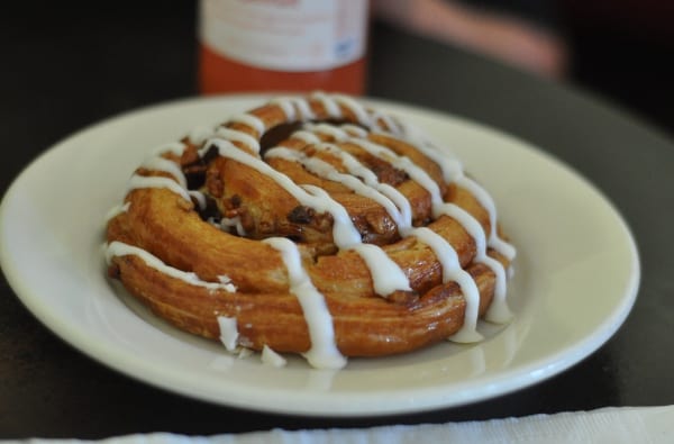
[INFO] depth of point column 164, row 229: 421 mm.
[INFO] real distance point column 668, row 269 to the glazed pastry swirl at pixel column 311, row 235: 142 mm.
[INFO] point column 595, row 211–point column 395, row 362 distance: 112 mm.
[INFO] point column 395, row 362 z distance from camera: 406 mm.
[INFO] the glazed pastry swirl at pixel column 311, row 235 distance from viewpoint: 421 mm.
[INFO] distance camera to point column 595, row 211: 482 mm.
